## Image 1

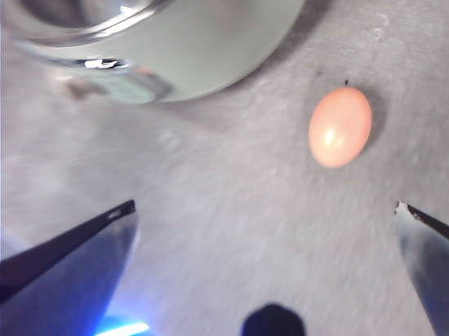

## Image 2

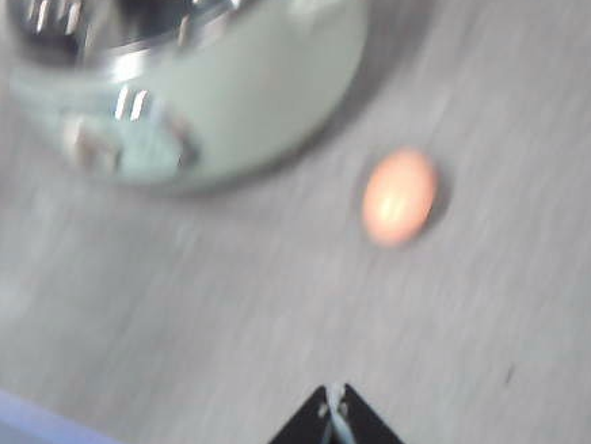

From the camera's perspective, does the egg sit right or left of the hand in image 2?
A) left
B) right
B
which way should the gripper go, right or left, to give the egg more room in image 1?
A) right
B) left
B
